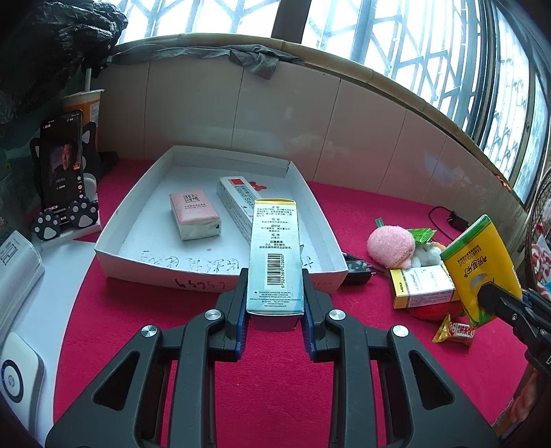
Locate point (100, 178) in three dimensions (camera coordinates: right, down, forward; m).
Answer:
(-0.321, -0.087, 0.293)

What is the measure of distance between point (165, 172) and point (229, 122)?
160 mm

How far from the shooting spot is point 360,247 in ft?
1.014

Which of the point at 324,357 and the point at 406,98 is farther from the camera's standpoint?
the point at 406,98

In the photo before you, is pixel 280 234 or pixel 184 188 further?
pixel 184 188

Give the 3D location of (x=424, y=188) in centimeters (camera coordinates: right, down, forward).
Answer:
(47.6, -11.7, 53.5)

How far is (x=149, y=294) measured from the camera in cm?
17.1

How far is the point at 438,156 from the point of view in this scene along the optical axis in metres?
0.475

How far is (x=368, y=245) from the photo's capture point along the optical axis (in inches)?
11.27

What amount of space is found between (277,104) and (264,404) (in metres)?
0.455

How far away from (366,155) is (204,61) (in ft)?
1.365

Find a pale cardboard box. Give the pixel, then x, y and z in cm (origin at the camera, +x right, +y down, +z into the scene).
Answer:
(276,255), at (0.2, 1.4, 10.1)

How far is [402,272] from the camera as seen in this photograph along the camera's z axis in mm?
237

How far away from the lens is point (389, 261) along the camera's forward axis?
254 mm

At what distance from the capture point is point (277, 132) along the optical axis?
1.345 feet

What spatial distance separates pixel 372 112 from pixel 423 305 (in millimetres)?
410

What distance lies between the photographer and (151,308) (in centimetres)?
16.0

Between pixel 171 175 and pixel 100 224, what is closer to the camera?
pixel 100 224
